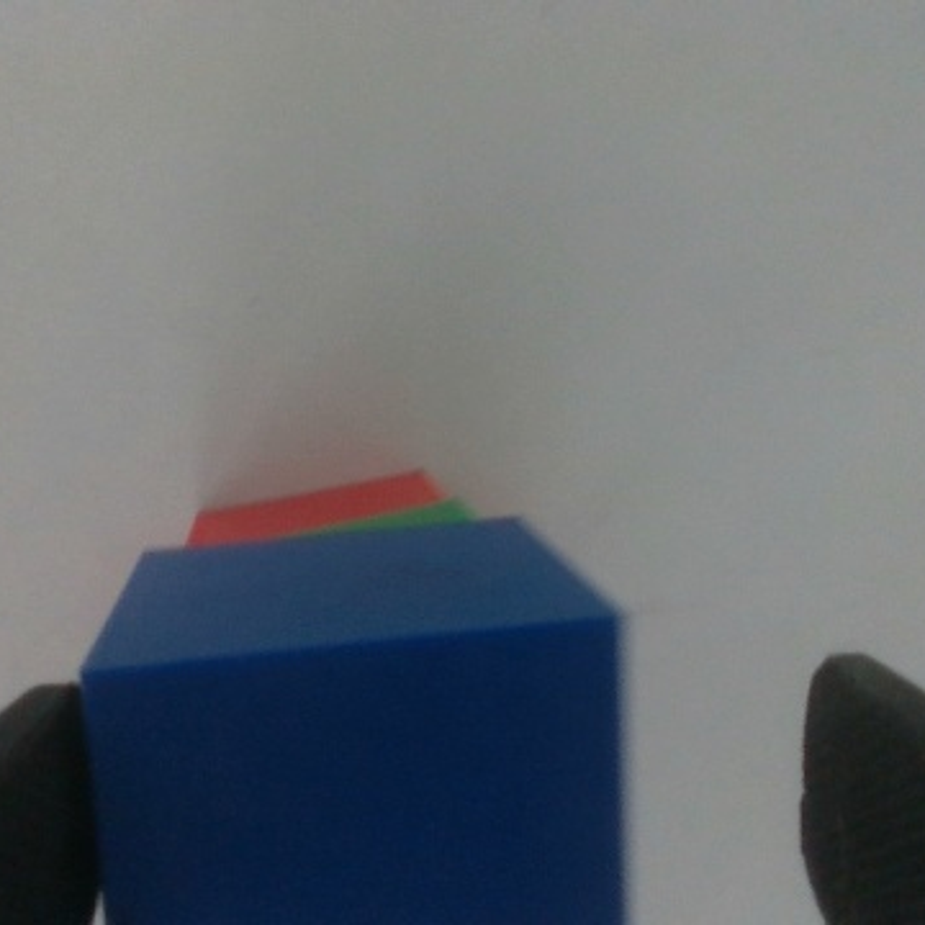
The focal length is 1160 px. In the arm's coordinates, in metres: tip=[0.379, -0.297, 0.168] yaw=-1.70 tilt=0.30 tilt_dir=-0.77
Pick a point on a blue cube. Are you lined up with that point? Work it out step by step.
Blue cube: pixel (361, 733)
Going straight down, the gripper lands at: (449, 743)
Gap right in the picture: about -0.009 m
Gap up in the picture: about 0.002 m
Picture right, in the arm's axes = (cos(yaw), sin(yaw)) = (cos(-1.70), sin(-1.70)) = (-0.129, -0.992)
Picture up, in the arm's axes = (-sin(yaw), cos(yaw)) = (0.992, -0.129)
Move = gap right * picture right + gap up * picture up = -0.009 * (-0.129, -0.992) + 0.002 * (0.992, -0.129) = (0.003, 0.009) m
Goal = tip + move = (0.379, -0.297) + (0.003, 0.009) = (0.382, -0.288) m
Distance to move = sqrt(0.003^2 + 0.009^2) = 0.009 m
Lined up (within 0.02 m)? 0.009 < 0.02, so yes
